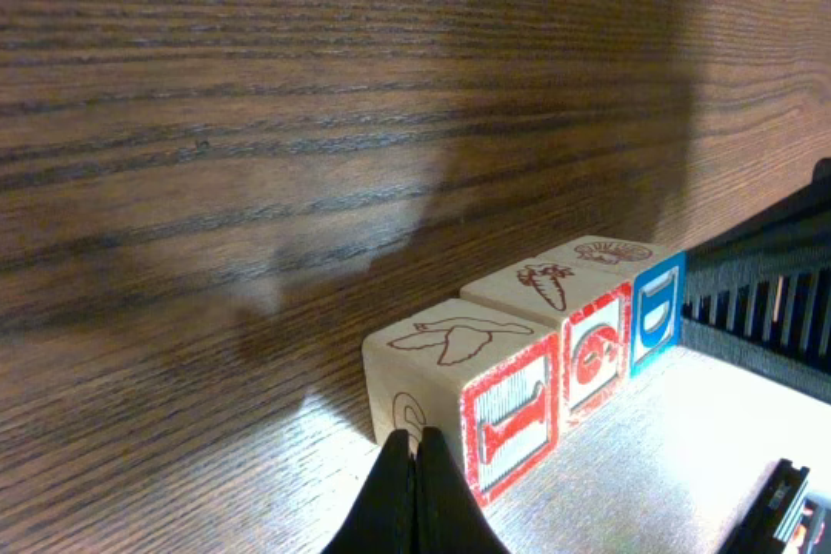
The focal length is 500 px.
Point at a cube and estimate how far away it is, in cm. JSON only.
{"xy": [460, 363], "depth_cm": 9.5}
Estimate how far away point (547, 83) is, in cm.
13.5
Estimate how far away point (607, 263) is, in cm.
13.5
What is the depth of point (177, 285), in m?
0.083
